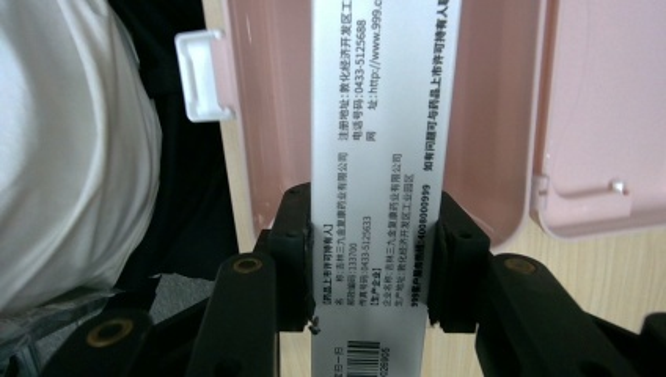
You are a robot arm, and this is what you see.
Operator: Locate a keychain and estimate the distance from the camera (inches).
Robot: The camera can't see the keychain from here.
Operator: How far away from the viewer does the spot at pixel column 395, row 292 sit? Reply in plain English.
Robot: Around 3.4 inches.
Operator: How far back from the lens is the carton at column 377, row 117? Reply in plain English.
Robot: 3.0 inches from the camera.
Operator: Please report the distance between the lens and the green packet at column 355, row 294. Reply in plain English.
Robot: I don't see any green packet in this image.
Operator: From this vantage point, how far off is the spot at pixel column 371, row 65? Reply in plain English.
Robot: Close to 2.9 inches.
